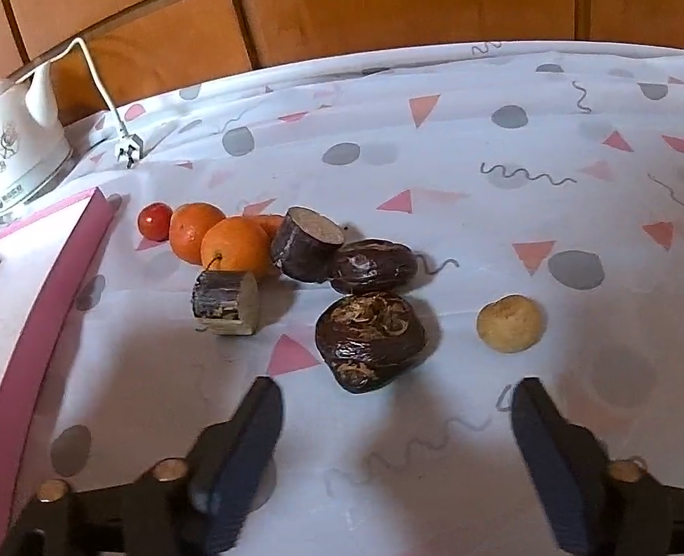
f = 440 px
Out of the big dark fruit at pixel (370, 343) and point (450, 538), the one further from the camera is the big dark fruit at pixel (370, 343).
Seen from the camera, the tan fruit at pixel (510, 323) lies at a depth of 6.7 in.
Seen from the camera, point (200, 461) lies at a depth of 3.2 in.
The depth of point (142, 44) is 18.3 in.
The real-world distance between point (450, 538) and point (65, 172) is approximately 23.2 in.
